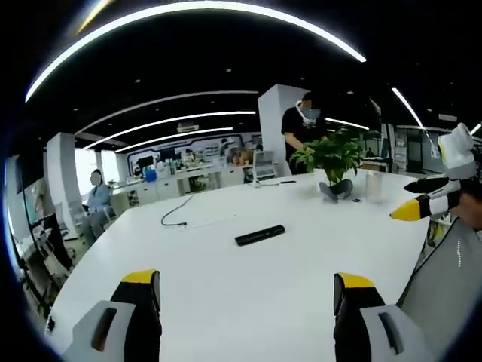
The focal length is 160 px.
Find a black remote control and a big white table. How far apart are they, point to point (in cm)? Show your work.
Black remote control: at (260, 234), depth ≈ 43.7 cm
Big white table: at (226, 279), depth ≈ 29.2 cm
Difference in the image plane ≈ 9.9 cm
Depth difference = 43.7 - 29.2 = 14.5 cm
Straight-line distance = sqrt(difference in the image plane^2 + depth difference^2) = sqrt(9.9^2 + 14.5^2) = 17.6 cm
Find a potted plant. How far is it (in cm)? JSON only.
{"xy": [330, 158], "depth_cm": 67.3}
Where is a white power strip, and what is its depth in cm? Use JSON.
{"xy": [217, 221], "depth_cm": 59.4}
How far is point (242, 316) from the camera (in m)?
0.200
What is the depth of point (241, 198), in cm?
84.9
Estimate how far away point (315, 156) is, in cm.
72.4
